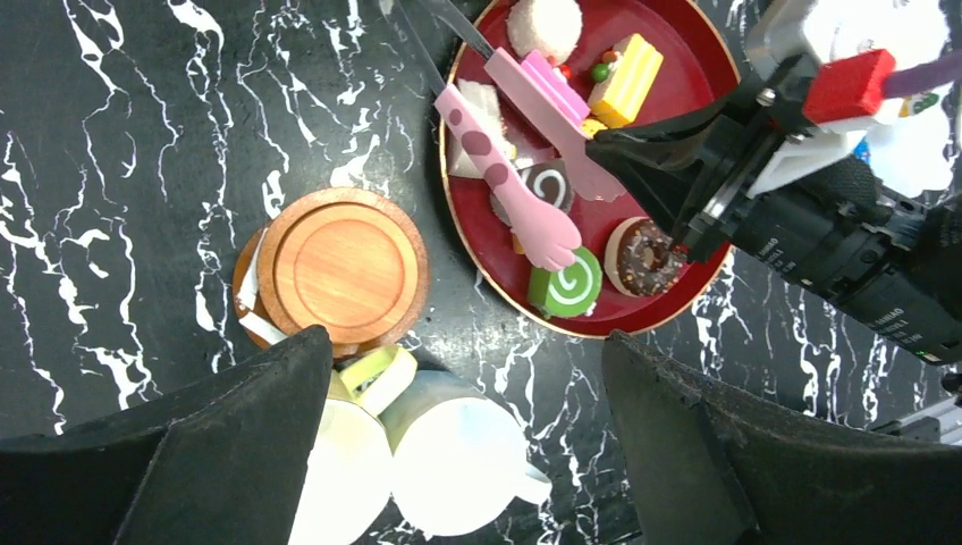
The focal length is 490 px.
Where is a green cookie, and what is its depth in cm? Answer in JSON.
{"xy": [563, 292], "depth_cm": 37.3}
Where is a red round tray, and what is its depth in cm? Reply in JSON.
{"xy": [695, 78], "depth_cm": 44.8}
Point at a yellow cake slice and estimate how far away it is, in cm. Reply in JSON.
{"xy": [616, 99], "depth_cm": 38.6}
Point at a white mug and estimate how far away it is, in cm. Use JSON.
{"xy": [455, 437], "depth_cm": 30.7}
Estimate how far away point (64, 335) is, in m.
0.295
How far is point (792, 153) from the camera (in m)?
0.185
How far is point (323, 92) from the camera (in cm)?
33.7
